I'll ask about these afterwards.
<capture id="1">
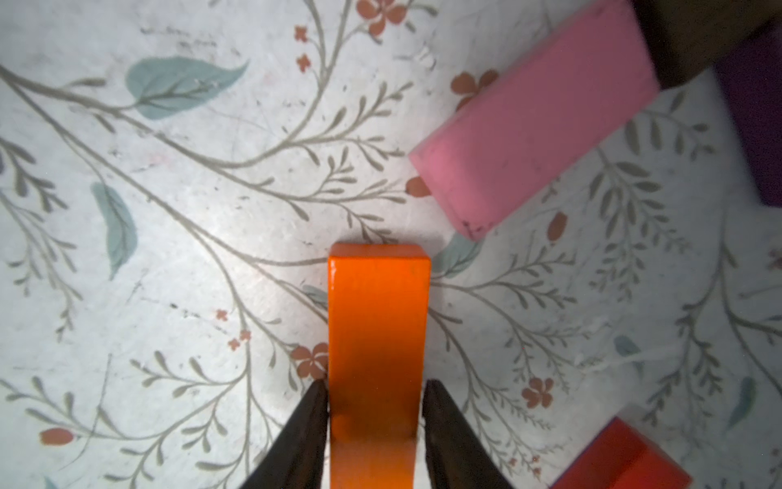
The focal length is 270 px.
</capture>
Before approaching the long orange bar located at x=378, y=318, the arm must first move 1 millimeter left and 34 millimeters up.
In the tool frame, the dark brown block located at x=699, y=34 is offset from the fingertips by 82 millimeters right, 100 millimeters up and 23 millimeters forward.
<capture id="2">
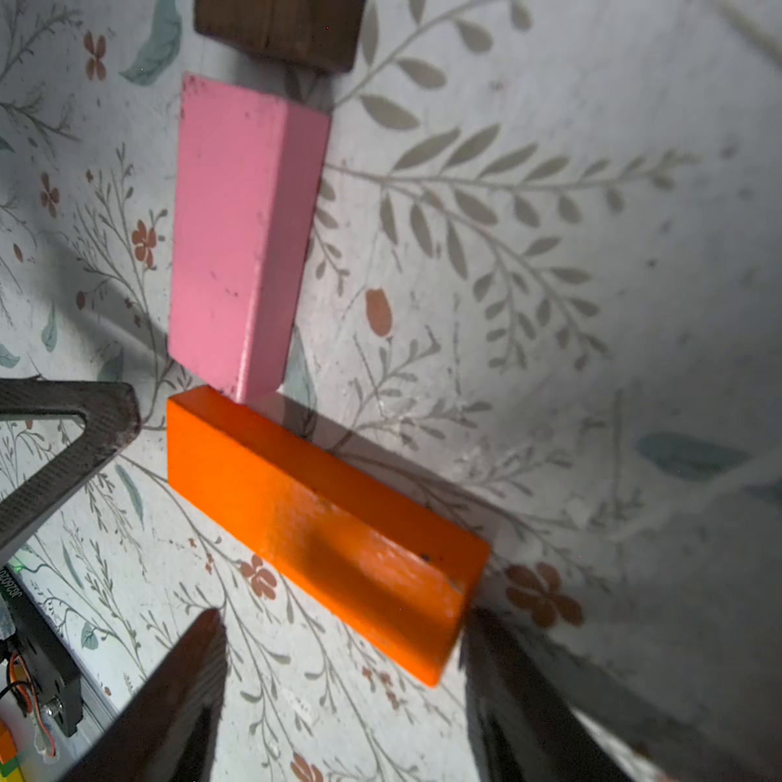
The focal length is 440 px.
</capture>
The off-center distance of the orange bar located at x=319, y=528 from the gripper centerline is 7 millimeters left.
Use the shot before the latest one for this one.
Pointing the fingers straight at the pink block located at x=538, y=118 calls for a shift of 40 millimeters right and 82 millimeters up.
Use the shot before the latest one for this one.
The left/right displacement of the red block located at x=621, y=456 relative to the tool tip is 95 millimeters right.
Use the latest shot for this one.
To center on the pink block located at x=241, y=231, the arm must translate left.
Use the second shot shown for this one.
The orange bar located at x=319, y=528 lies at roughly 95 millimeters from the camera.
